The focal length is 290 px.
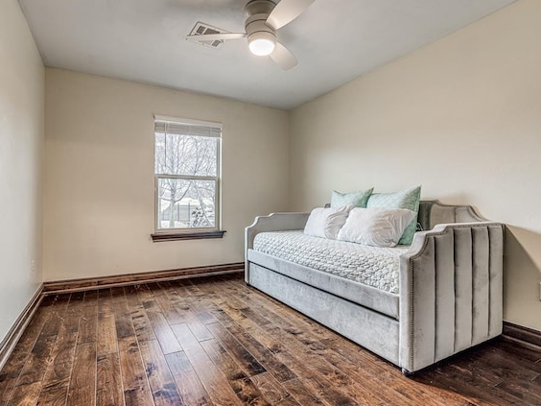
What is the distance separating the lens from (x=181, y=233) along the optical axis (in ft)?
12.0

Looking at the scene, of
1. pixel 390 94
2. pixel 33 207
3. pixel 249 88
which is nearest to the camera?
pixel 33 207

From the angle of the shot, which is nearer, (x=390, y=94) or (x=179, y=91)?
(x=390, y=94)

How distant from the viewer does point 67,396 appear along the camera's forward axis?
4.50ft

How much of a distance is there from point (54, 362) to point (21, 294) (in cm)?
76

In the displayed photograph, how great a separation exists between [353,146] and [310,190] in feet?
2.97

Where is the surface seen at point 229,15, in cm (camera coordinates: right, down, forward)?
(-31, -139, 217)

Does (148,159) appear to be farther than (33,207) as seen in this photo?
Yes

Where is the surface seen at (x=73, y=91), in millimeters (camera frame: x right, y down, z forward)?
(-2134, -1204, 3072)

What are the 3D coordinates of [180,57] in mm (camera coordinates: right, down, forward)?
(-876, -1416, 2812)

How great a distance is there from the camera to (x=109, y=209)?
326cm

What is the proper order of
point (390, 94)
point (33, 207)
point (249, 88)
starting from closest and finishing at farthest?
point (33, 207) < point (390, 94) < point (249, 88)

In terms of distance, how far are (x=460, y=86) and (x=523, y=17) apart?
1.69 ft

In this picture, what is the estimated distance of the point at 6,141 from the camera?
1759mm

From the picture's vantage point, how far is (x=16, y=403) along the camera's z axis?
4.30ft

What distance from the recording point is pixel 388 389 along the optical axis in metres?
1.51

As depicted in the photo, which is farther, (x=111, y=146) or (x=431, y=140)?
(x=111, y=146)

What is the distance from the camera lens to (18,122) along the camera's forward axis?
2013 millimetres

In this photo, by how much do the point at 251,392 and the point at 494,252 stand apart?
5.91 ft

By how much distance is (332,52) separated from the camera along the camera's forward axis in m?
2.76

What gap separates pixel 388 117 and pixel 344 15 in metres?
1.16

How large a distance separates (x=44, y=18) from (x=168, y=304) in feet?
8.33

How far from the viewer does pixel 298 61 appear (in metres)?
2.95
